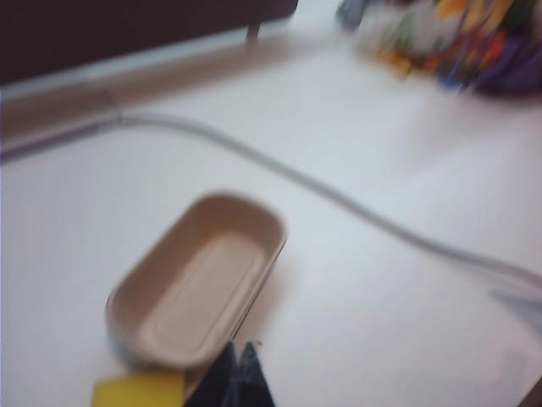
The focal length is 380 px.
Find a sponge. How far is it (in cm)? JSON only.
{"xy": [137, 393], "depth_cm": 30.1}
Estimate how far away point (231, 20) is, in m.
0.702
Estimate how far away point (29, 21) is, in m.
0.516
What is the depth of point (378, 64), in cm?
76.1
